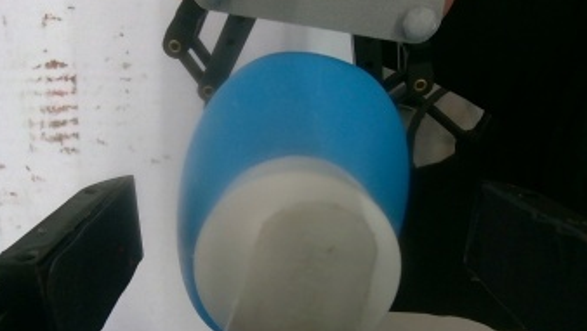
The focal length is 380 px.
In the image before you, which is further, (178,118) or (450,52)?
(450,52)

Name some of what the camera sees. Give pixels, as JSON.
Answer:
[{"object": "white cap", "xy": [304, 267]}]

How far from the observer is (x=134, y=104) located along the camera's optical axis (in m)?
0.29

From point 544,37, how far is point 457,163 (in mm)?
178

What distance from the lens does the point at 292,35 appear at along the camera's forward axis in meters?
0.30

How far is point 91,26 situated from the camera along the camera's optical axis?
0.28 m

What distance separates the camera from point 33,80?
0.914 ft

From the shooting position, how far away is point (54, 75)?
0.28m

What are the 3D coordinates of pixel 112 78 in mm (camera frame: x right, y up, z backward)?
(-143, 69, -287)

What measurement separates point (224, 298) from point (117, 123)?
0.25 m

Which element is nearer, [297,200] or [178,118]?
[297,200]

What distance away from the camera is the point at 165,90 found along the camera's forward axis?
29.5cm

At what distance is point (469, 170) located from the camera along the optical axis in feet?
1.67

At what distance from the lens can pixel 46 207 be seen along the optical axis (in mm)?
294

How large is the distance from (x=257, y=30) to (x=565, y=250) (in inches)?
10.43

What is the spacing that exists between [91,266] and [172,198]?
0.24m

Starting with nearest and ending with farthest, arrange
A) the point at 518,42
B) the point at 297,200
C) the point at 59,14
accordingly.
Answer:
the point at 297,200 → the point at 59,14 → the point at 518,42

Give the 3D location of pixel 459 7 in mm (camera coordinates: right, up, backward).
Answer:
(187, 180, -444)
